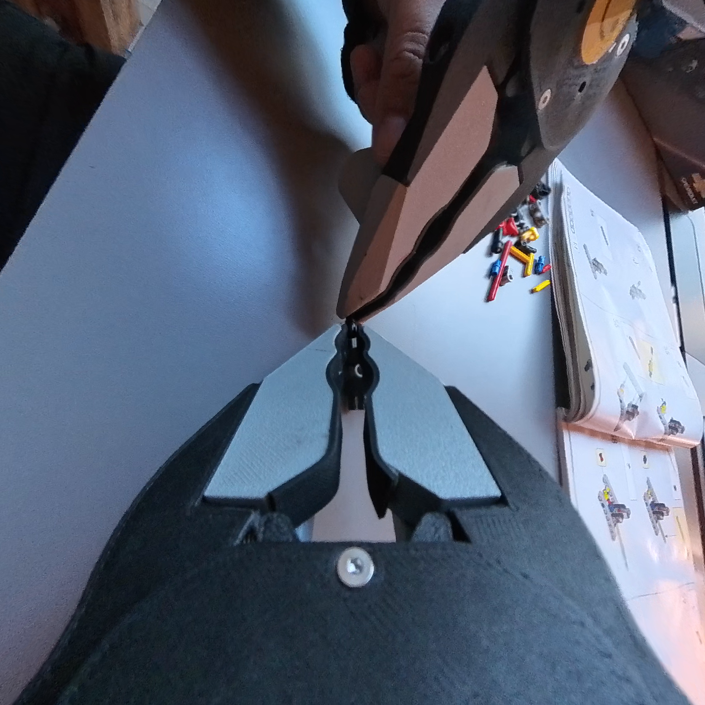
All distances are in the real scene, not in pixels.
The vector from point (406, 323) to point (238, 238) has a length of 10.6 cm.
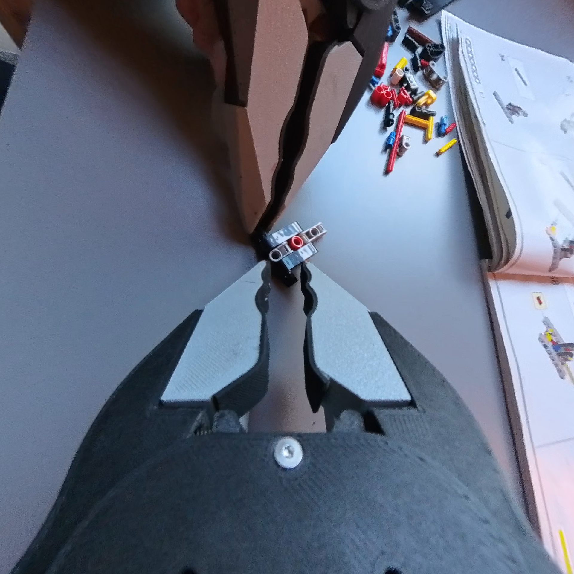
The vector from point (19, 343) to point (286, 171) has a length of 15.9 cm.
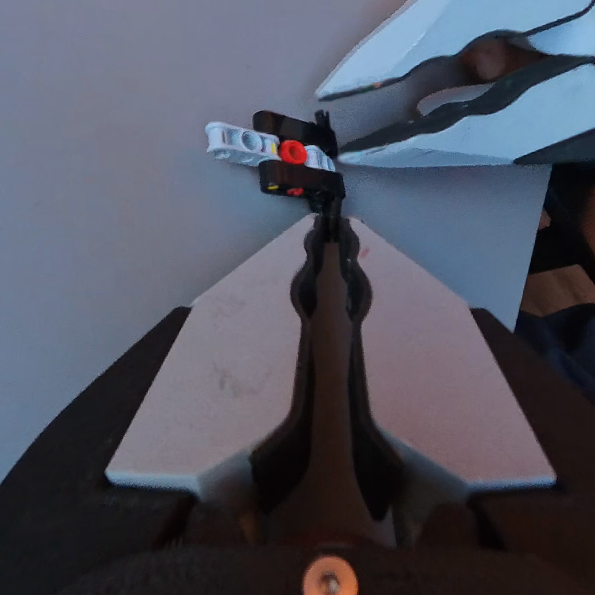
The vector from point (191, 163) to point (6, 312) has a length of 6.1 cm.
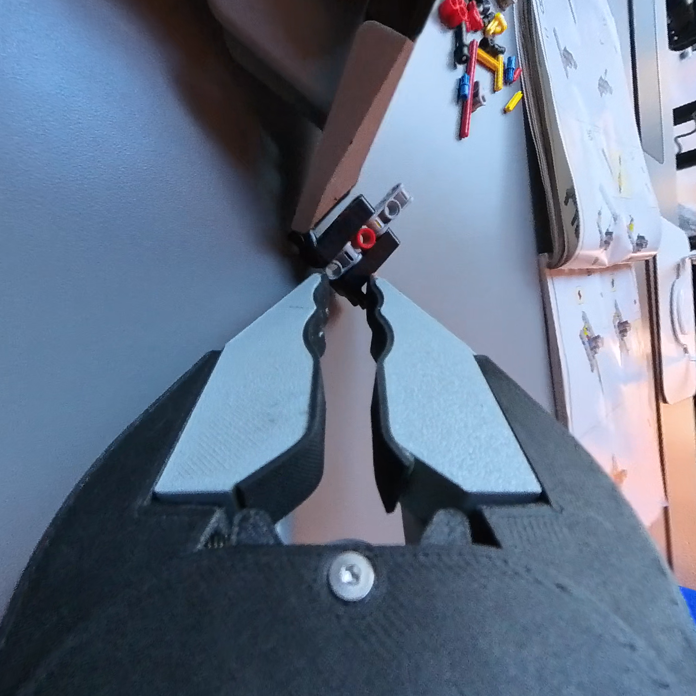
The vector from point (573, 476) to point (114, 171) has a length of 13.6 cm.
